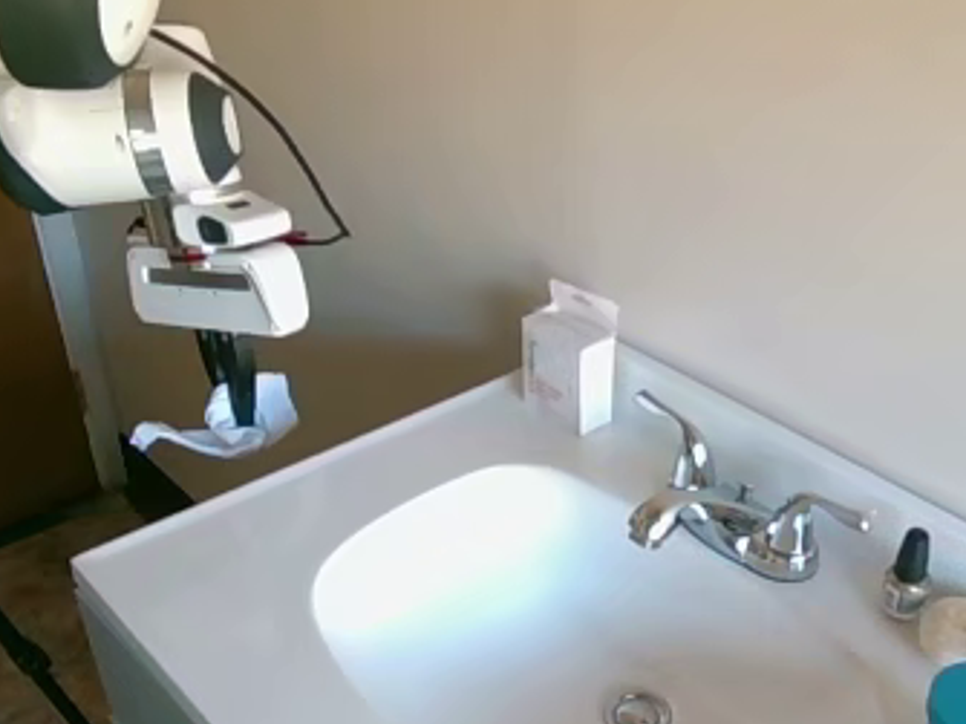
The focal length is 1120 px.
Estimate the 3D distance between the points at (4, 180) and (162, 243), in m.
0.15
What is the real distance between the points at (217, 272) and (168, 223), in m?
0.06
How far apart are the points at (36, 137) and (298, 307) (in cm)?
23.8
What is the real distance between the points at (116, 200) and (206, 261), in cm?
10.2
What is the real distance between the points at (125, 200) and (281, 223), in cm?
13.0
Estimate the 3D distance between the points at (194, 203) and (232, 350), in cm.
13.7
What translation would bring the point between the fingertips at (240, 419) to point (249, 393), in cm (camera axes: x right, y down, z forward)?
1.2, -2.4, -1.1
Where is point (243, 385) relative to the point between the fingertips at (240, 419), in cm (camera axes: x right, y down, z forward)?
0.9, -3.1, -2.0
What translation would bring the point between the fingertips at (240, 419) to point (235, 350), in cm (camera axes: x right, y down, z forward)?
0.8, -6.1, -4.3
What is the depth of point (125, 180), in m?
0.85
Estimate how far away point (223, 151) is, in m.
0.86
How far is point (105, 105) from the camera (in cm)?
82.6
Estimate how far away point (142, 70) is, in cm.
85.2
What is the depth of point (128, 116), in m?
0.83
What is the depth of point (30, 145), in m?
0.81
